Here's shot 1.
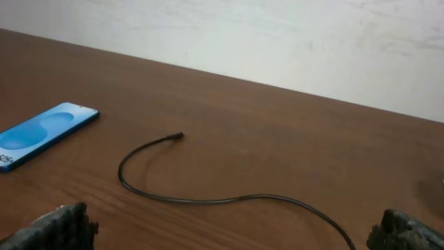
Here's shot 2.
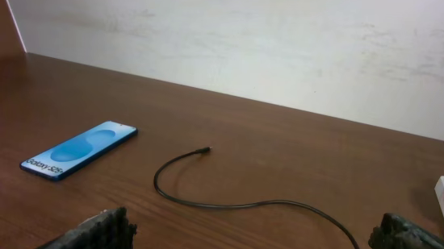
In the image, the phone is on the left.
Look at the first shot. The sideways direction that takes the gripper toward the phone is left.
